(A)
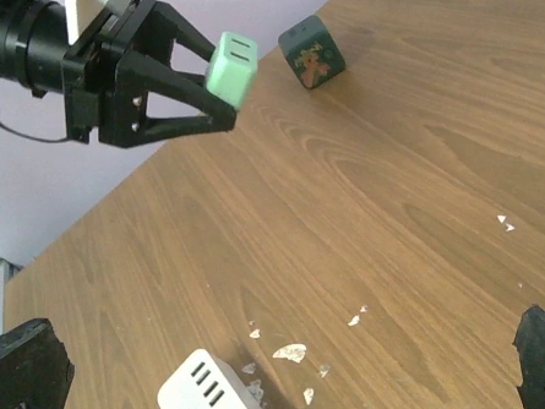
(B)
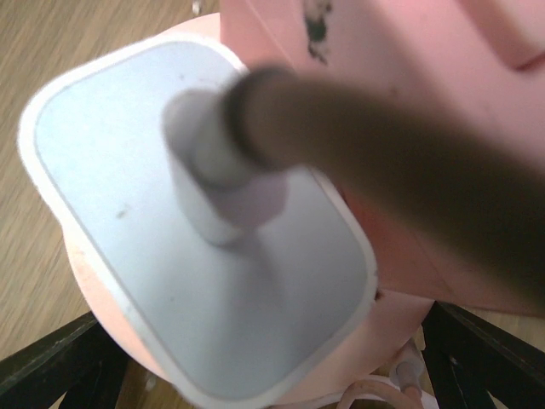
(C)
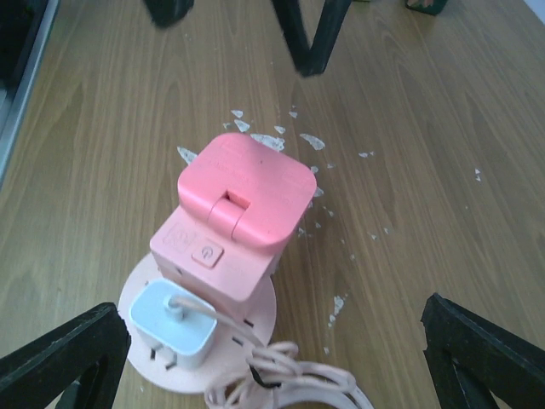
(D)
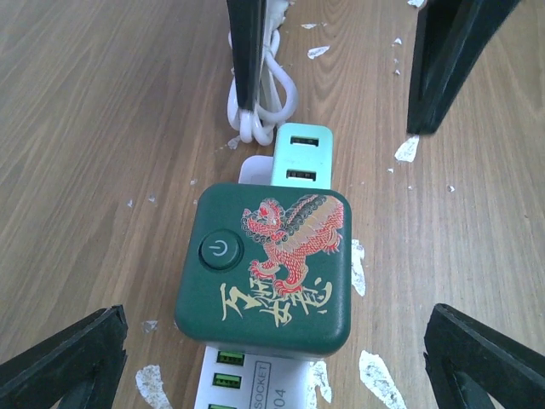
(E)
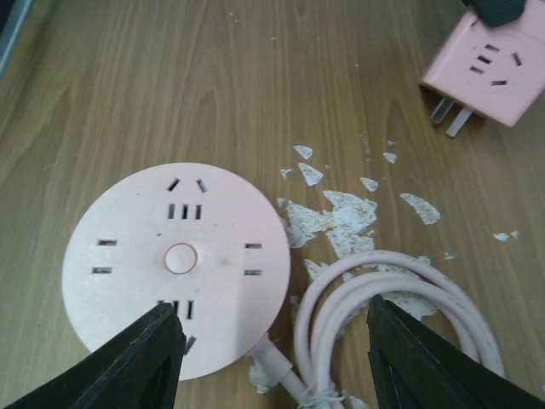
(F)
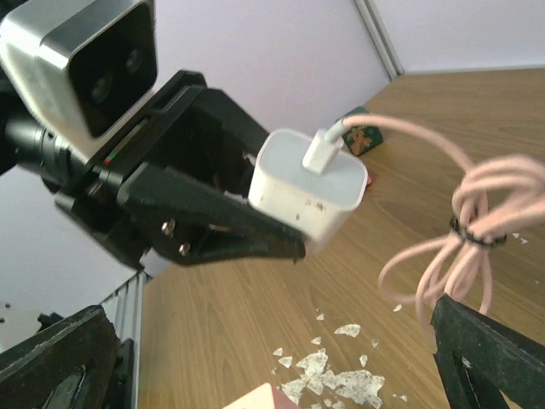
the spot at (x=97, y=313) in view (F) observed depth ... 8.7 centimetres
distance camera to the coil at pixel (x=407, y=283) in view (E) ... 17.4 centimetres
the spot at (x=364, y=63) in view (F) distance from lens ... 74.4 centimetres
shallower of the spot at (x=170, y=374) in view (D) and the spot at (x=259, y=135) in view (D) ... The spot at (x=170, y=374) in view (D)
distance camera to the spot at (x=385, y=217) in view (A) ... 38.0 centimetres
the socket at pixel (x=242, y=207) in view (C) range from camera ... 16.9 centimetres
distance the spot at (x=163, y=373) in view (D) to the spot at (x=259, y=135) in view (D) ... 15.1 centimetres
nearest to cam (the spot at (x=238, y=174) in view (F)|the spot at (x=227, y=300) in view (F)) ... The spot at (x=238, y=174) in view (F)
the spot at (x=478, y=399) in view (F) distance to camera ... 7.9 centimetres
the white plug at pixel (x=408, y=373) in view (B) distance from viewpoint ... 8.8 centimetres
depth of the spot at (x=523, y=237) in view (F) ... 29.6 centimetres
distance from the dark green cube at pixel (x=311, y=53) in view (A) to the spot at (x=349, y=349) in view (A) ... 33.3 centimetres
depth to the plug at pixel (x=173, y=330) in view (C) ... 16.5 centimetres
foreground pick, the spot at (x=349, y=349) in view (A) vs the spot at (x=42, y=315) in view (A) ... The spot at (x=349, y=349) in view (A)
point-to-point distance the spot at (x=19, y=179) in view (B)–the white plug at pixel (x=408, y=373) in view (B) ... 12.5 centimetres
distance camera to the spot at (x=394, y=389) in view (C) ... 23.1 centimetres
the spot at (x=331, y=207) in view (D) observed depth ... 11.7 centimetres
